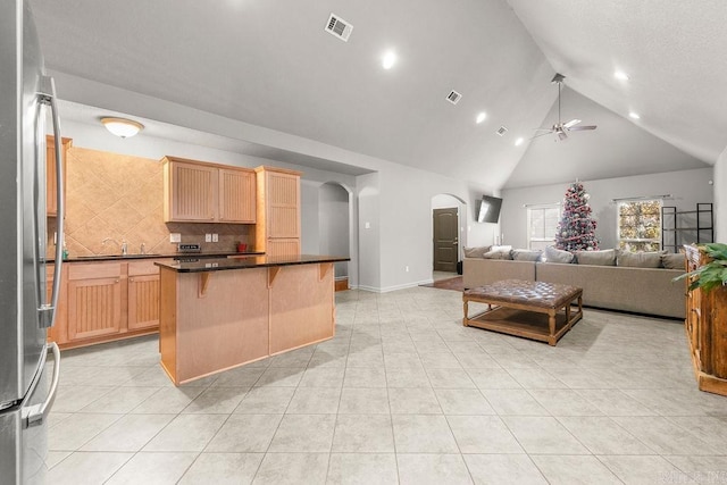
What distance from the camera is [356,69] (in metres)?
4.10

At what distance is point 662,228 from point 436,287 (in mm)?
6496

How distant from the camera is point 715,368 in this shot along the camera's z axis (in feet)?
7.34

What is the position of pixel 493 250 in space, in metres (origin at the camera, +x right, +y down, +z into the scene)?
(2.53, 0.15, 6.03)

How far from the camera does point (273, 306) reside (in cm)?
298

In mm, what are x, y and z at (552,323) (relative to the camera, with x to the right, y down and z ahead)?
(1937, 826, 3172)

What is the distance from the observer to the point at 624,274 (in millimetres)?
4312

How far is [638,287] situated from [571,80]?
423 centimetres

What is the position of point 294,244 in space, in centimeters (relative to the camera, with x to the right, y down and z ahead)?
(-114, 4, 514)

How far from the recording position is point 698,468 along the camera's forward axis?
4.98 ft

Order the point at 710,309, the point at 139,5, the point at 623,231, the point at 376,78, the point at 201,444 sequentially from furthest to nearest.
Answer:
the point at 623,231, the point at 376,78, the point at 139,5, the point at 710,309, the point at 201,444

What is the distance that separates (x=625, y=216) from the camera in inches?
343

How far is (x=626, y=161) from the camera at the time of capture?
8.20 m

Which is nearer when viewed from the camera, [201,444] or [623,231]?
[201,444]

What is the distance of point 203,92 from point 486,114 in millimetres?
5227

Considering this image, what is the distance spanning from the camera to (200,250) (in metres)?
4.63

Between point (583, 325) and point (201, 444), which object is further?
point (583, 325)

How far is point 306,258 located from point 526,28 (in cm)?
502

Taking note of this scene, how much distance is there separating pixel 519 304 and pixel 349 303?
107 inches

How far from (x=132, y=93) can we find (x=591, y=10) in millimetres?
4739

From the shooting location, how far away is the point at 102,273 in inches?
132

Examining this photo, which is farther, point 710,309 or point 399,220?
point 399,220

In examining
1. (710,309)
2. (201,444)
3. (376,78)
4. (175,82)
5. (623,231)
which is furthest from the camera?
(623,231)
